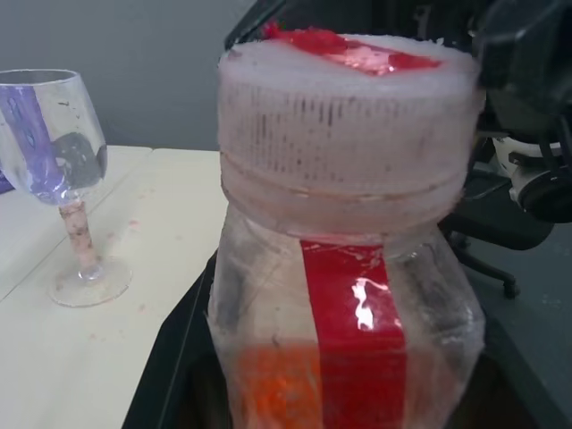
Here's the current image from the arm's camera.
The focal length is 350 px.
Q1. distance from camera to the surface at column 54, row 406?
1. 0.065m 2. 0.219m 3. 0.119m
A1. 2.

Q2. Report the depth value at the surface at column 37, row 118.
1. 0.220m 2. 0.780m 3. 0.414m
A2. 1.

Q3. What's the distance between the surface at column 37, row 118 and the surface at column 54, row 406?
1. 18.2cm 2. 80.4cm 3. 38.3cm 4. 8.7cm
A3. 1.

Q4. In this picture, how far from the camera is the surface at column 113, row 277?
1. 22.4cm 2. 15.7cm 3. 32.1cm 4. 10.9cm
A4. 3.

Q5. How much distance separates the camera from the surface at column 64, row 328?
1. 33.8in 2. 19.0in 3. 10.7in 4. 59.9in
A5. 3.

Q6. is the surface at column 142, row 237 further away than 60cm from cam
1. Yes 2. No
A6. 2.

